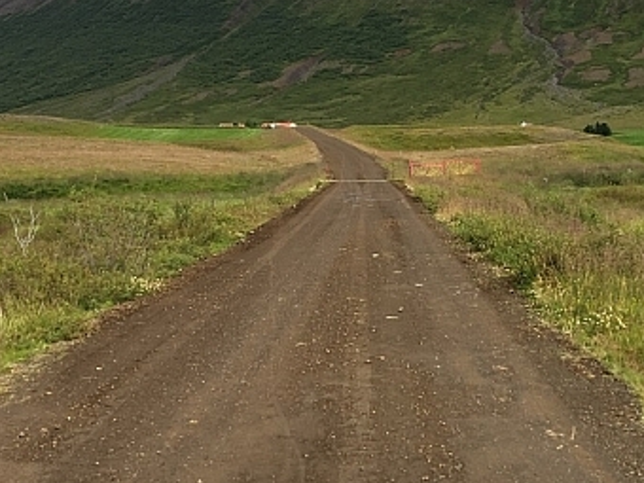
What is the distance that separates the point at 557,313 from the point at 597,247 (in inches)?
147

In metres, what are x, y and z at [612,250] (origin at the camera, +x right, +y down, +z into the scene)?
(5.49, 0.18, 14.71)

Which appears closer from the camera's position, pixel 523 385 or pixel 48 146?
pixel 523 385

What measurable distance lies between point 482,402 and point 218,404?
2.72 meters

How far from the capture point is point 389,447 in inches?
275

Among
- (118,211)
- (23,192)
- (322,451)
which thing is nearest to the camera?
(322,451)

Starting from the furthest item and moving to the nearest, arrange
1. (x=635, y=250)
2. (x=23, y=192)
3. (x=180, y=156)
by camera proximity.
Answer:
(x=180, y=156) > (x=23, y=192) > (x=635, y=250)

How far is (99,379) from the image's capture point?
31.0 ft

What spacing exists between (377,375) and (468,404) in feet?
4.66

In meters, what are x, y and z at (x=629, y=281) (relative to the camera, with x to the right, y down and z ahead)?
(4.99, 0.65, 12.59)

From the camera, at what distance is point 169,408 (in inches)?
326

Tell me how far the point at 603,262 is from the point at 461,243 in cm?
709

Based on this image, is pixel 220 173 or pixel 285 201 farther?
pixel 220 173

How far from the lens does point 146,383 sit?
9.21 m

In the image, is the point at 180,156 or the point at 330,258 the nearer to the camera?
the point at 330,258

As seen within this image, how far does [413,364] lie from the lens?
9676 millimetres

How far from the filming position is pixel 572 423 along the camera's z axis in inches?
292

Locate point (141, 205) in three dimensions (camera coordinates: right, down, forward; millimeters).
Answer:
(-6498, -1267, 30143)

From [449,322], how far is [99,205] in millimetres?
22485

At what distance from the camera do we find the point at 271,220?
2788 cm

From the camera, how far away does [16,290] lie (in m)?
14.1

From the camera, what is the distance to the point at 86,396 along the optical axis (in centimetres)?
881

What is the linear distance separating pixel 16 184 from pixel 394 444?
43.4 m
